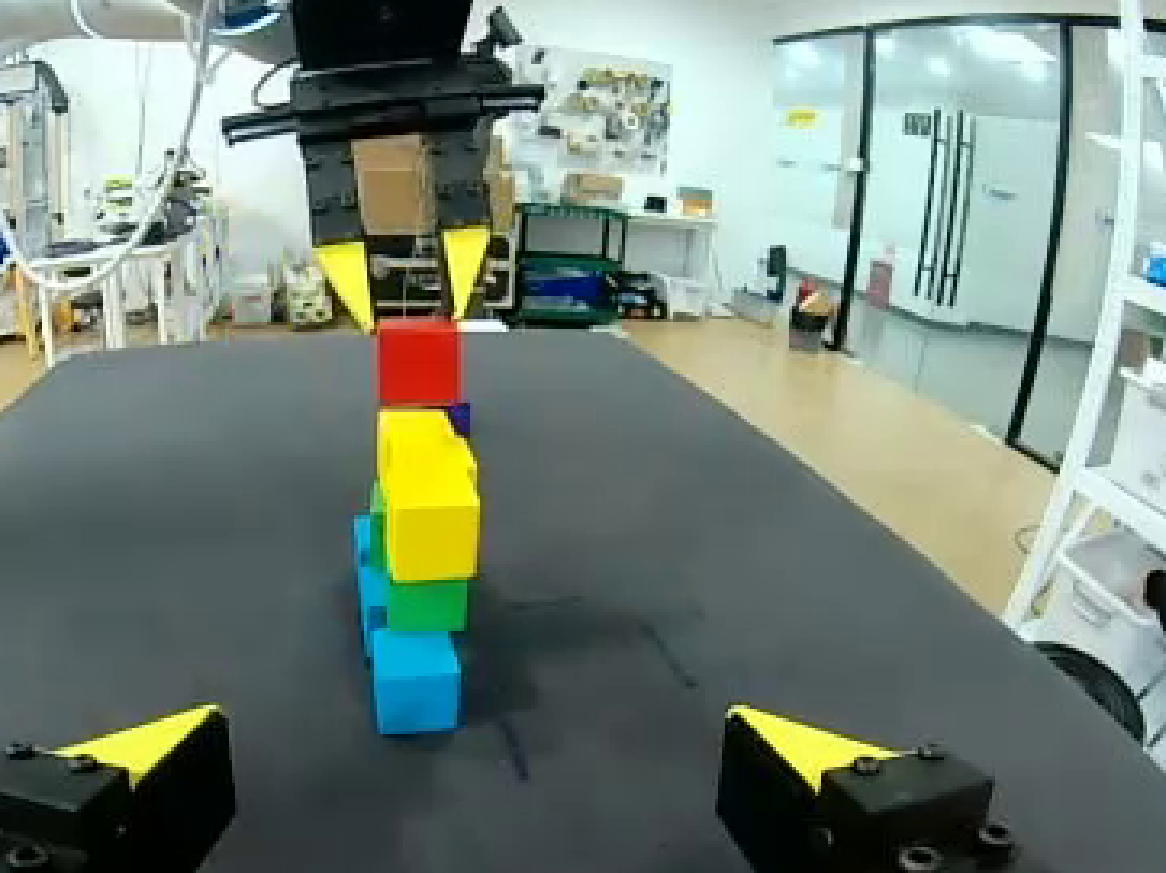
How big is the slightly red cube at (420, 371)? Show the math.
Actual span ≈ 3.2 cm
Edge pixels: (420, 320), (420, 404)
Span in the image = 404 - 320 = 84 px
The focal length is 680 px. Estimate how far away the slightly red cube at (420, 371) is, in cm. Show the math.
Distance = focal length * actual span / span in the image = 680 * 3.2 / 84 = 25.9 cm
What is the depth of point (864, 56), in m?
3.327
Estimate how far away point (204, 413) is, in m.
0.528
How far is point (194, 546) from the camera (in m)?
0.352
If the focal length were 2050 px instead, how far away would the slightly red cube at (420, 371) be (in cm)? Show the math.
Distance = focal length * actual span / span in the image = 2050 * 3.2 / 84 = 78.1 cm
